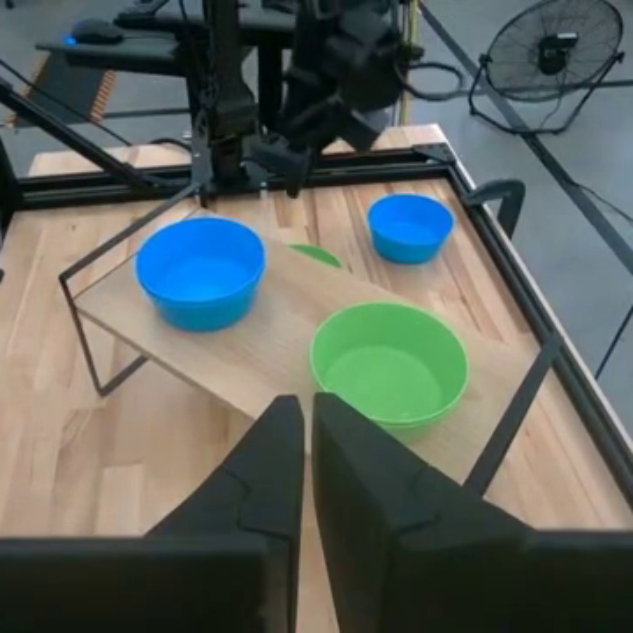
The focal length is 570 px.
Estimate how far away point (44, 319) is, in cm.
76.2
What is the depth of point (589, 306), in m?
1.906
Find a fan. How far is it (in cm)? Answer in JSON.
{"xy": [552, 55], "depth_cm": 255.4}
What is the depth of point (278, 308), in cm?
55.4
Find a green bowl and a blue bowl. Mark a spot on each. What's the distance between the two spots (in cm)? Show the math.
Green bowl: at (389, 361), depth: about 47.5 cm
Blue bowl: at (201, 257), depth: about 58.3 cm
Gap in the image plane: about 19.3 cm
Depth gap = 58.3 - 47.5 = 10.8 cm
Total distance = sqrt(gap in the image plane^2 + depth gap^2) = sqrt(19.3^2 + 10.8^2) = 22.1 cm
